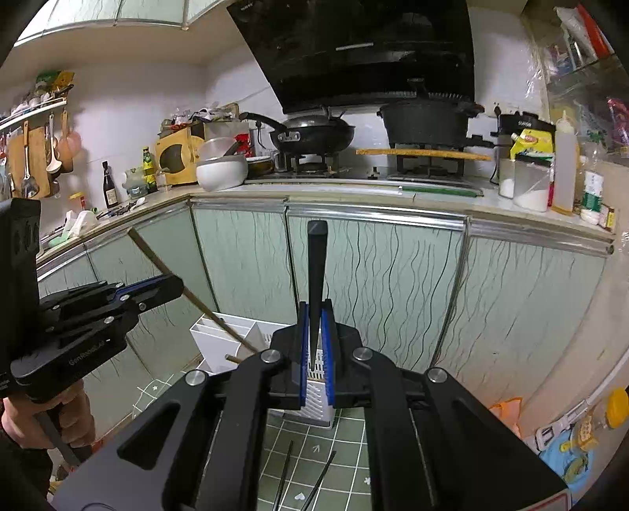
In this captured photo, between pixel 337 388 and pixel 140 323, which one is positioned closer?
pixel 337 388

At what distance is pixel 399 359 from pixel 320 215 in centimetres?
48.3

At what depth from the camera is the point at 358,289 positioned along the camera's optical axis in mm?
619

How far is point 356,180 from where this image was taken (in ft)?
1.99

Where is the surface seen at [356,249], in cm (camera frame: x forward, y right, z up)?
(57.8, 10.7, 0.5)

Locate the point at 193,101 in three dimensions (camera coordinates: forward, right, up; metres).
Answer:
(1.216, -0.772, 0.976)

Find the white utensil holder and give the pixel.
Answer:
[232, 337]

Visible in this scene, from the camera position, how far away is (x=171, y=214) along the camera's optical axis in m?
0.77

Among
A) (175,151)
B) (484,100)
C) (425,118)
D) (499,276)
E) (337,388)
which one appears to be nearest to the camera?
(337,388)

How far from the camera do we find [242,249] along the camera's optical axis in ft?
2.56

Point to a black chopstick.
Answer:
(316, 267)

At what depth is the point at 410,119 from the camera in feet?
1.91

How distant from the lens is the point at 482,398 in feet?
1.72

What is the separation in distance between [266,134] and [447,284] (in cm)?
116.7

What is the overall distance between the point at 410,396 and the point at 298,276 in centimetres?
64.4

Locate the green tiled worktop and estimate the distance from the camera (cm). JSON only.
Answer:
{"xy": [346, 440], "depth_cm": 32.0}

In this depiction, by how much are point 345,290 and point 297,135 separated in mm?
503

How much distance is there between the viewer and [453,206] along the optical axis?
42.5 cm

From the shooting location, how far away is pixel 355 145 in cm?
101.4

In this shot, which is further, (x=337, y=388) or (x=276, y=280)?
(x=276, y=280)
